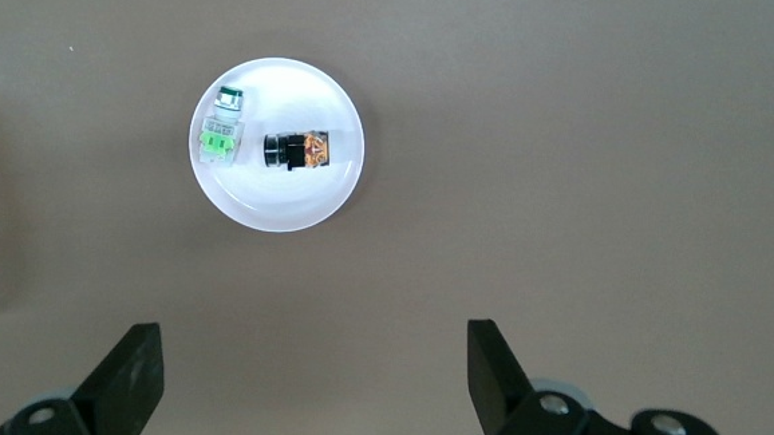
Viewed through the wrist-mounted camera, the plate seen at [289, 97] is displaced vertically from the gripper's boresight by 6 cm up.
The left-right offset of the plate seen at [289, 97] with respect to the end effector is 5 cm to the left.
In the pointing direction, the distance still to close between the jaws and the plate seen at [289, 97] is 39 cm.
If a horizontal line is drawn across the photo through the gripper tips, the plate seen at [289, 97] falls above it.
